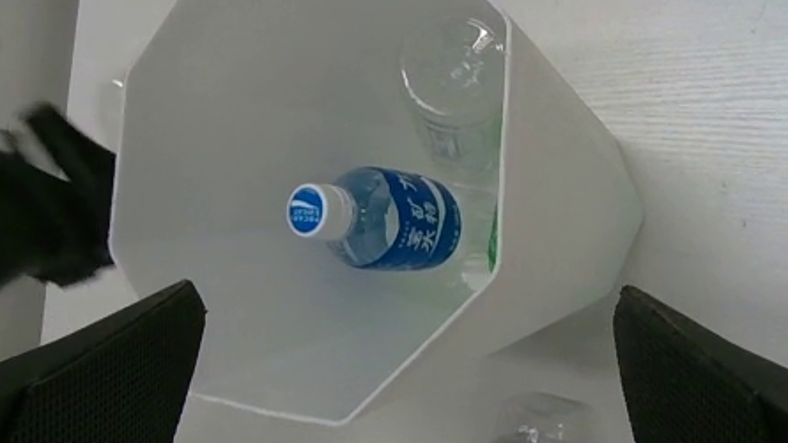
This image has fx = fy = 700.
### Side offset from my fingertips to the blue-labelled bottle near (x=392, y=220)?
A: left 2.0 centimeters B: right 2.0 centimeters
A

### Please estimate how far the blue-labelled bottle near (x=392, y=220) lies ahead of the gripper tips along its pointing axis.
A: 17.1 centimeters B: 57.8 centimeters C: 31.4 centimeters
A

